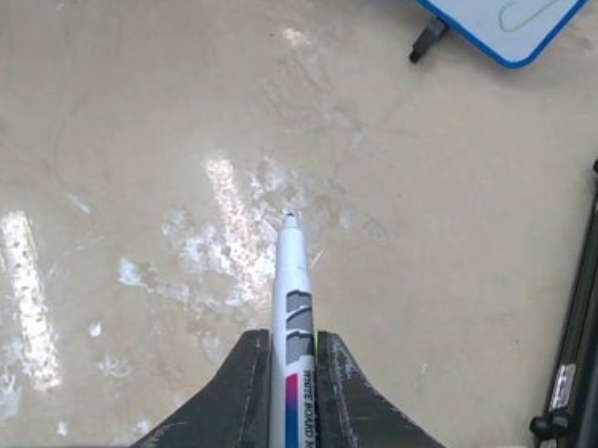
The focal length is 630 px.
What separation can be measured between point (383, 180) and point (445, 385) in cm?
16.9

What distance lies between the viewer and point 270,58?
55.4 cm

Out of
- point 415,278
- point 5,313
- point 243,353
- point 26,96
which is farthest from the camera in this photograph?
point 26,96

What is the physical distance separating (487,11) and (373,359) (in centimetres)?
30.5

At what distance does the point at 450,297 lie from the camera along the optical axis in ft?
1.56

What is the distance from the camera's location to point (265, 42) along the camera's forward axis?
560 mm

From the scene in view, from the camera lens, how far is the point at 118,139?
505 mm

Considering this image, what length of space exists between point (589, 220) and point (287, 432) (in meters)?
0.47

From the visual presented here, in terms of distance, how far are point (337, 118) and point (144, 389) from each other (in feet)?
0.88

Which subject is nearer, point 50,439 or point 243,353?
point 243,353

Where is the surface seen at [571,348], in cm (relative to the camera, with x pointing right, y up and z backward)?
(19.2, -8.8, -43.3)

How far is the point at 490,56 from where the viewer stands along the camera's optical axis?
54.9cm

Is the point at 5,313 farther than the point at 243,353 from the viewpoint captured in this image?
Yes

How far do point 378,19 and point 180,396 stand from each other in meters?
0.38

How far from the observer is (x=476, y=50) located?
1.904 ft

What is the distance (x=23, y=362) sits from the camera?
424mm

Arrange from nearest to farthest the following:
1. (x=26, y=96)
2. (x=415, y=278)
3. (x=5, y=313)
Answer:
1. (x=5, y=313)
2. (x=415, y=278)
3. (x=26, y=96)

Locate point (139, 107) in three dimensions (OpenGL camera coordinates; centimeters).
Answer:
(-13.0, 9.4, -51.9)

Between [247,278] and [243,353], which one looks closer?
[243,353]

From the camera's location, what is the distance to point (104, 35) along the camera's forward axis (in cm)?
54.7

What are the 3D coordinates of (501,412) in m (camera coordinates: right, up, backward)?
(0.146, -0.135, -0.441)

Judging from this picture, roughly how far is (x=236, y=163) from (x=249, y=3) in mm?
165

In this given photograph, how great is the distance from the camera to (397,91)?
0.55 metres
